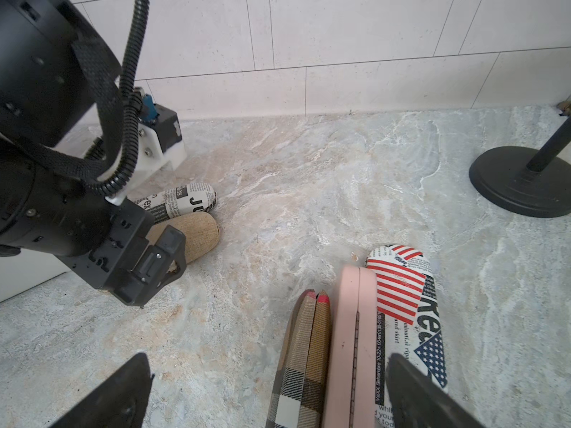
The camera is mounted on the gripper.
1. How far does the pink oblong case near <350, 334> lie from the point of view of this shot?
around 18.3 cm
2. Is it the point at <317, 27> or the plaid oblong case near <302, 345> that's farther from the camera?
the point at <317, 27>
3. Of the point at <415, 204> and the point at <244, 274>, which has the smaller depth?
the point at <244, 274>
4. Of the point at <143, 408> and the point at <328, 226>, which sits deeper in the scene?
the point at <328, 226>
